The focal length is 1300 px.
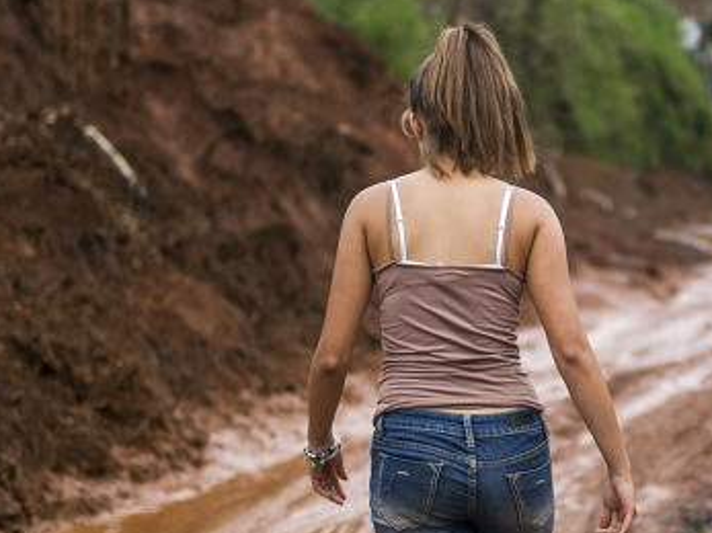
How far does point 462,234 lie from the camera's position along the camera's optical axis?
285 centimetres

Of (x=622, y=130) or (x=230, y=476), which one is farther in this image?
(x=622, y=130)

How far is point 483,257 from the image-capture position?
9.33 feet

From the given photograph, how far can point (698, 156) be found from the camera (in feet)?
112

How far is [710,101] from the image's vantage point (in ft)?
119

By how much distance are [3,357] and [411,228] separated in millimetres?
5260

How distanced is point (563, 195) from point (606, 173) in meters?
5.56

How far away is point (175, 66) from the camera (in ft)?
43.4

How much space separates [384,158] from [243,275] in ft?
16.0

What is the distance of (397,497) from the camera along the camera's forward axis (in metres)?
2.78

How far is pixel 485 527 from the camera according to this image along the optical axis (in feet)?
9.18

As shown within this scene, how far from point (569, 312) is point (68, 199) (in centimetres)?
730

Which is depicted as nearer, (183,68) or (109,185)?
(109,185)

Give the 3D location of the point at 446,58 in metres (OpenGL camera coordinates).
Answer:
(0.21, 0.46, -2.94)

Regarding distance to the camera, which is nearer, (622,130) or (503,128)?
(503,128)

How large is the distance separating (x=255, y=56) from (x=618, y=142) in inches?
645

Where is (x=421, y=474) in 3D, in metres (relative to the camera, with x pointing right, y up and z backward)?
(0.14, -0.44, -2.75)

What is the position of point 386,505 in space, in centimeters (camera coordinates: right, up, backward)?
(7, -51, -279)

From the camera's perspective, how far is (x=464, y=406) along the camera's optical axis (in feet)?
9.12

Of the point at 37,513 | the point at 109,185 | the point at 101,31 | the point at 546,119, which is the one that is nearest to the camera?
the point at 37,513

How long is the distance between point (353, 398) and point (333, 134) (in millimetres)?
5055

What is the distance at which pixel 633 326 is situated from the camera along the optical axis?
1360 cm

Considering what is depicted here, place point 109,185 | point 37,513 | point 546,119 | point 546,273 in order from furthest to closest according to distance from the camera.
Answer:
point 546,119
point 109,185
point 37,513
point 546,273
